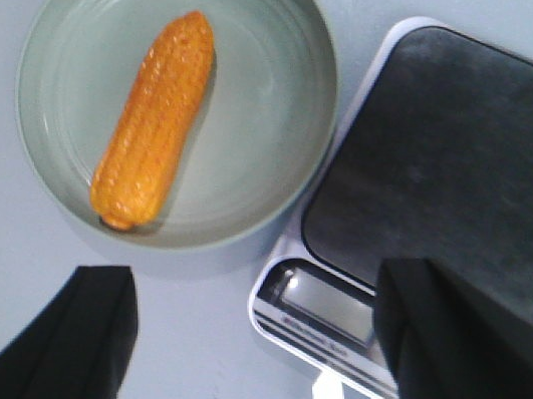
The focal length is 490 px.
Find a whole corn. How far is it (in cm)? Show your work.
Position in the image: (155, 120)
Edge pixels: (112, 227), (204, 15)
Size in pixels = sqrt((204 - 112)^2 + (227 - 15)^2) = 231 px
Real size: about 13.4 cm
Depth = focal length * real size / size in pixels = 490 * 13.4 / 231 = 28.4 cm
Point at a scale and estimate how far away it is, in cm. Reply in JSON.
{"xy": [448, 155], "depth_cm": 25.9}
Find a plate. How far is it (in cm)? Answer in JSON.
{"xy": [267, 106], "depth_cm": 30.3}
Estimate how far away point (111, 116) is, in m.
0.319
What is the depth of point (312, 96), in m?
0.293
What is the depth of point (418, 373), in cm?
8.6
